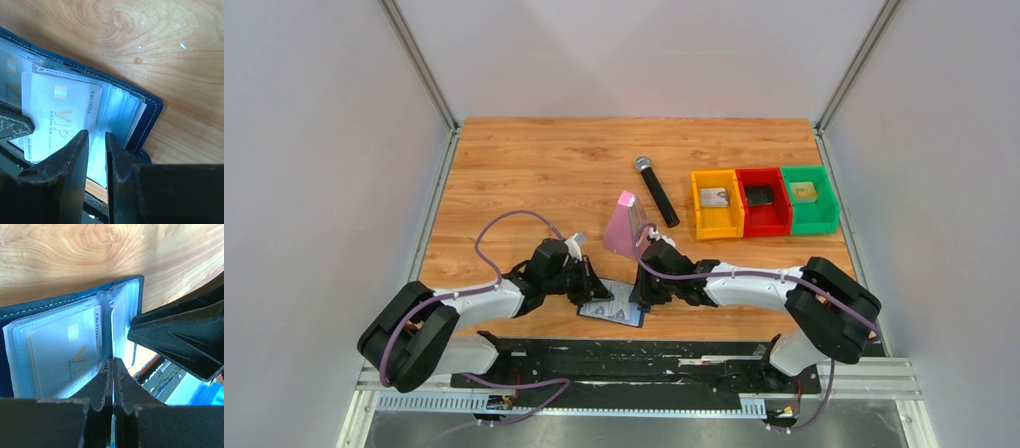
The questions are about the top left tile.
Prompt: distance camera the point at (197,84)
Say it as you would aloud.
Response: one hundred fourteen millimetres

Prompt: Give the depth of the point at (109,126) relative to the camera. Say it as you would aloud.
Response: one hundred forty-seven millimetres

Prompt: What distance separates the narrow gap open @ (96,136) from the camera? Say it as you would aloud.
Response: one hundred fifty-three millimetres

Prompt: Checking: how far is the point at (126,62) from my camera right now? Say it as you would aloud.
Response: one hundred twenty-nine millimetres

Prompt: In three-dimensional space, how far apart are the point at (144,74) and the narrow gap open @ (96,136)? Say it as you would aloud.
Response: fifty-nine millimetres

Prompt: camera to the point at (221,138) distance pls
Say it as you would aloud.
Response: one hundred nineteen millimetres

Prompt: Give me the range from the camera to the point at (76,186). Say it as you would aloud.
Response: ninety-seven millimetres

